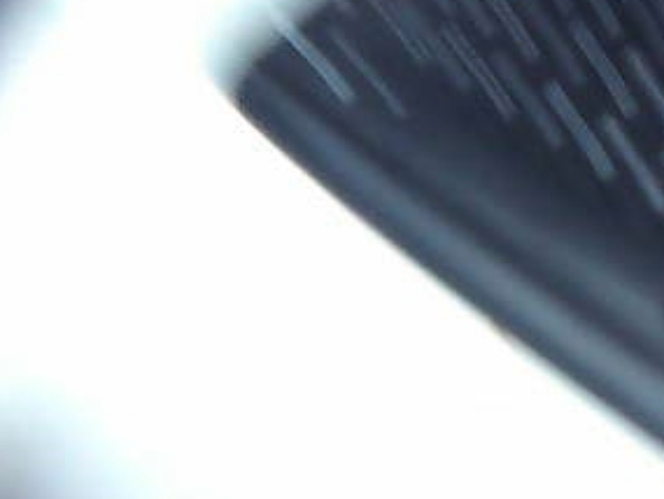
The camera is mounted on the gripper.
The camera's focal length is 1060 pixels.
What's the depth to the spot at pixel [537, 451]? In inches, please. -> 9.8 in or so.
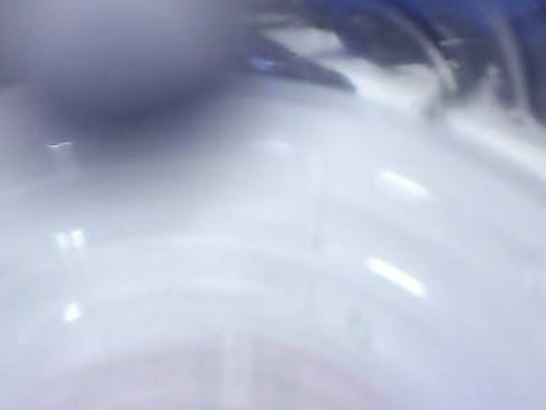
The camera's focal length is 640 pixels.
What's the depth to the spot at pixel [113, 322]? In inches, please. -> 8.3 in or so.
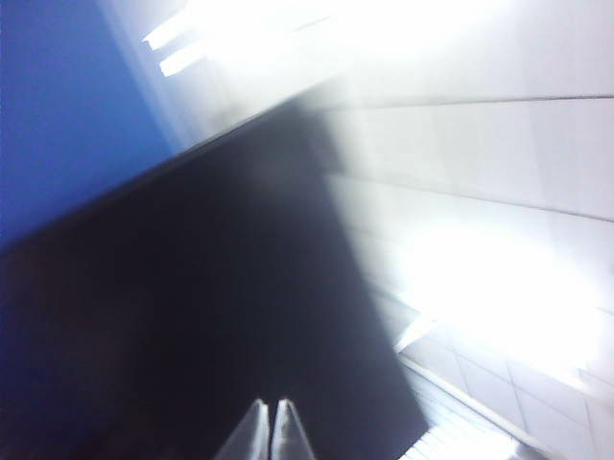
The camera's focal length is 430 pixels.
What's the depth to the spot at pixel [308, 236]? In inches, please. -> 21.7 in or so.
